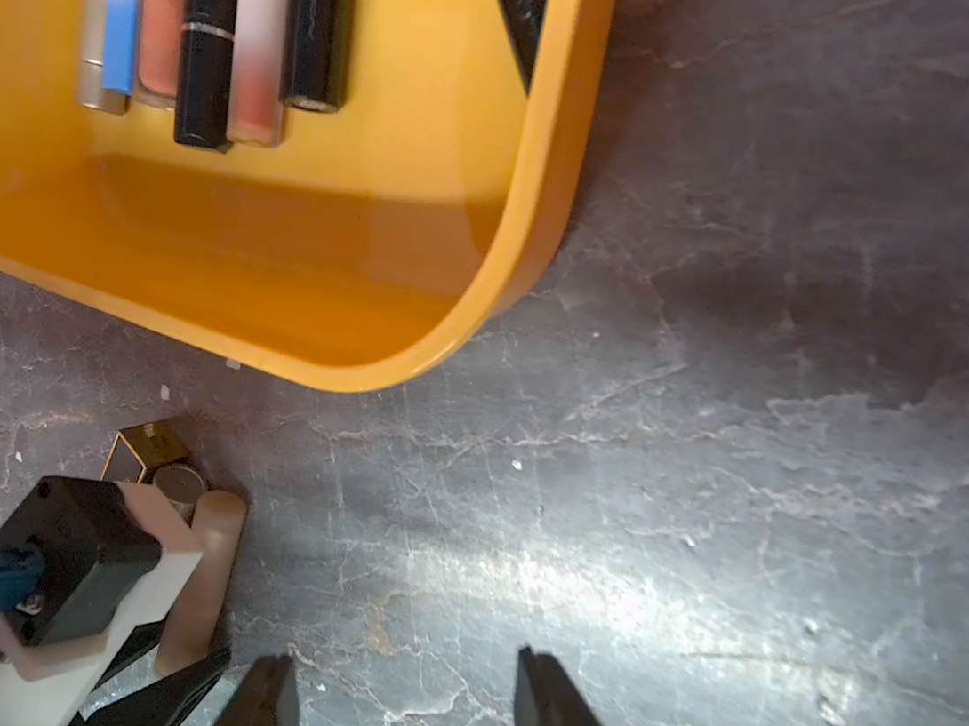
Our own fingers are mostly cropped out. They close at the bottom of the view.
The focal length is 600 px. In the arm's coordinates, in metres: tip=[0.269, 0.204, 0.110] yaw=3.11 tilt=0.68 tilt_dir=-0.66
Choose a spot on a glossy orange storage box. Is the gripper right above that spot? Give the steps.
Glossy orange storage box: pixel (324, 259)
Spot straight below the gripper: (585, 510)
Gap right in the picture ≈ -0.094 m
Gap up in the picture ≈ 0.071 m
Picture right, in the arm's axes = (cos(yaw), sin(yaw)) = (cos(3.11), sin(3.11)) = (-1.000, 0.032)
Picture up, in the arm's axes = (-sin(yaw), cos(yaw)) = (-0.032, -1.000)
Move = gap right × picture right + gap up × picture up = -0.094 × (-1.000, 0.032) + 0.071 × (-0.032, -1.000) = (0.092, -0.074) m
Target = tip + move = (0.269, 0.204) + (0.092, -0.074) = (0.361, 0.130) m
Length of the move = √(0.092² + (-0.074)²) = 0.118 m
Lined up (within 0.02 m)? 0.118 ≥ 0.02, so no
